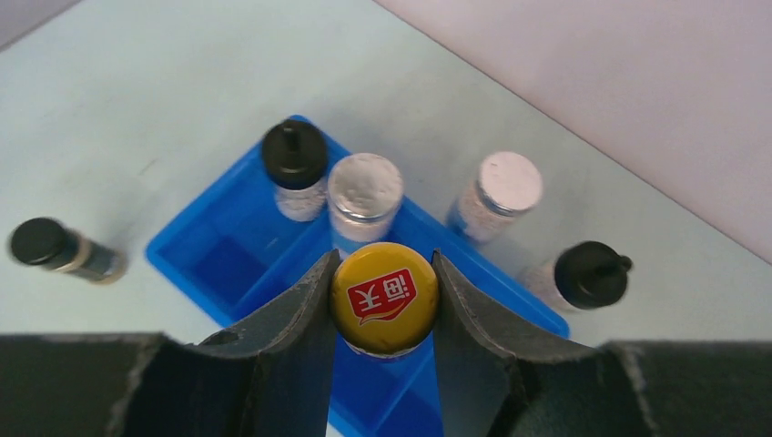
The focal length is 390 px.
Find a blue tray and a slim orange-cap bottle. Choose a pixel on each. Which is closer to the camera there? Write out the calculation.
Blue tray: pixel (231, 252), depth: about 42.6 cm
Slim orange-cap bottle: pixel (384, 296), depth: about 11.4 cm
Depths: 11.4 < 42.6
Closer: slim orange-cap bottle
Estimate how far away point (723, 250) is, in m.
0.508
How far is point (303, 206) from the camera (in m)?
0.407
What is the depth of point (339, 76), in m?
0.527
